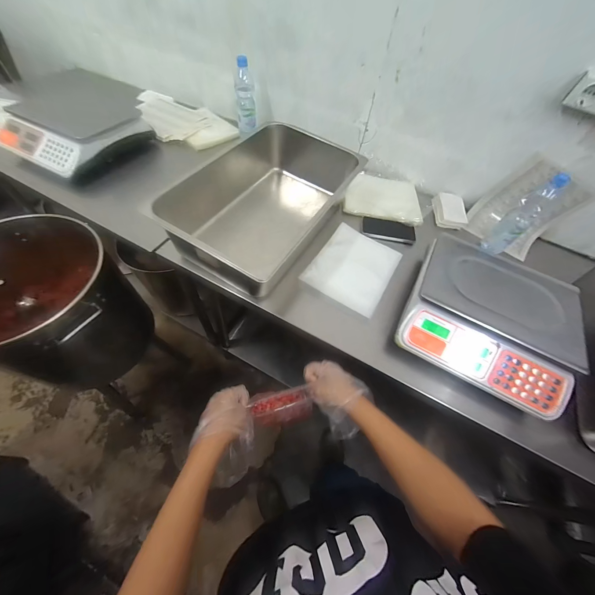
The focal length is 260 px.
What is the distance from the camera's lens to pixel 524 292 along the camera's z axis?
55.3 centimetres

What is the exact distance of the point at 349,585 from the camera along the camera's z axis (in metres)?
0.223

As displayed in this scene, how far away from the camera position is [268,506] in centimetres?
100.2

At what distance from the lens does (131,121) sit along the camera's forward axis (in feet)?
2.594

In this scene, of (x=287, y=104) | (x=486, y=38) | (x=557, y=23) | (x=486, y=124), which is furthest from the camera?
(x=287, y=104)

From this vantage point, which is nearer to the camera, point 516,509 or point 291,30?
point 291,30

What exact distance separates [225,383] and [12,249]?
94.2 centimetres

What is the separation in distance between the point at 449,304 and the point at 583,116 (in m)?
0.490

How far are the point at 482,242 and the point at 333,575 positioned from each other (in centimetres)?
88.5

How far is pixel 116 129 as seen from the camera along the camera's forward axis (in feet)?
2.500

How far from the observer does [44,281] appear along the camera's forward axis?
80.6 cm

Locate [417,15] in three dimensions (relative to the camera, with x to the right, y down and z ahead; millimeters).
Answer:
(259, -607, 554)

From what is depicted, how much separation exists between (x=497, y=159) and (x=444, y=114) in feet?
0.623

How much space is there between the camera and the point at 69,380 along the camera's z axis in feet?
2.817

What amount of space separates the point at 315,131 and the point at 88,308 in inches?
33.67

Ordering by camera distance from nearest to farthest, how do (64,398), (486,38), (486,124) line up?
(486,38), (486,124), (64,398)

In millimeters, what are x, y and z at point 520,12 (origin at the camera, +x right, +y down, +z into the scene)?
(437, -559, 506)

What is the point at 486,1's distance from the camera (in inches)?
20.19

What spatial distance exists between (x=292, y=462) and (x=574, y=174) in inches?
52.21

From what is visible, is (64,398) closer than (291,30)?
No

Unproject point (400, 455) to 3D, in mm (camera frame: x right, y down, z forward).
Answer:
(135, 206, 337)

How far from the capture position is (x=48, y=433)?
1136mm
